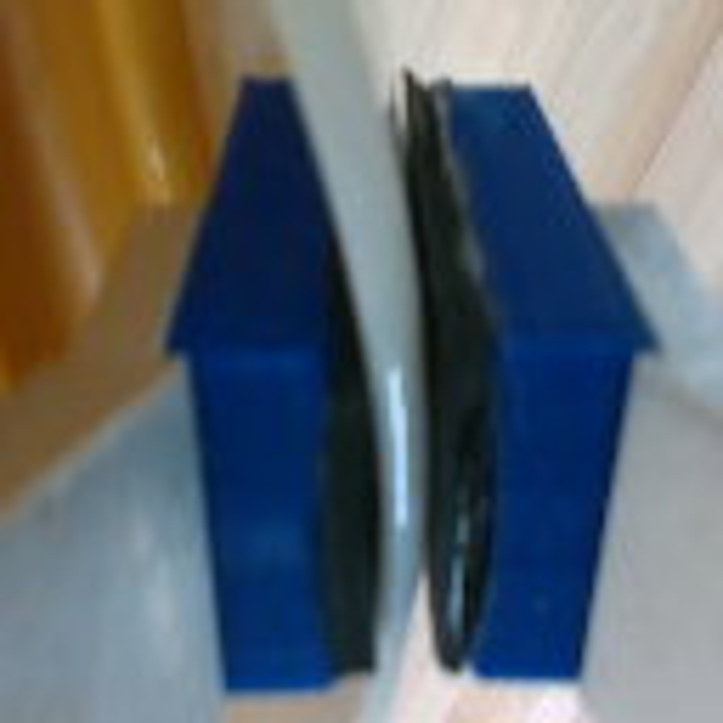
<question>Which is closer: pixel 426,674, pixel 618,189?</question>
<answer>pixel 618,189</answer>
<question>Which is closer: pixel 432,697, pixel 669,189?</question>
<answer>pixel 669,189</answer>
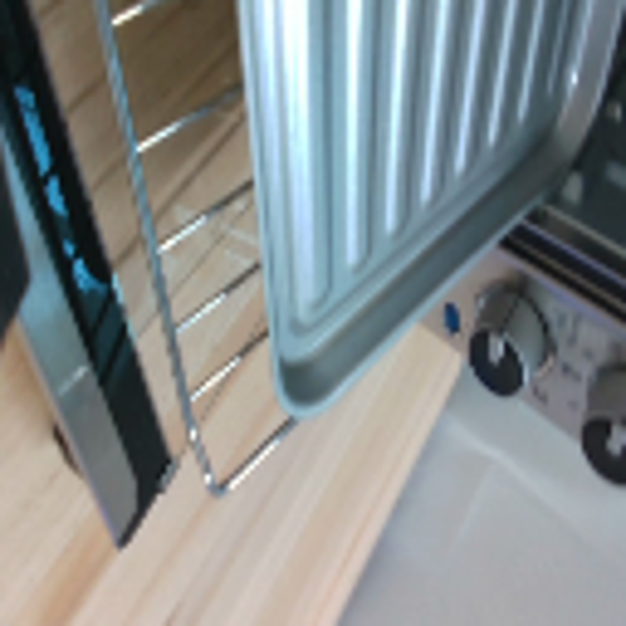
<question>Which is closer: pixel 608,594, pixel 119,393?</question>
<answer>pixel 119,393</answer>
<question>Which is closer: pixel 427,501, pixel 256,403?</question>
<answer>pixel 256,403</answer>
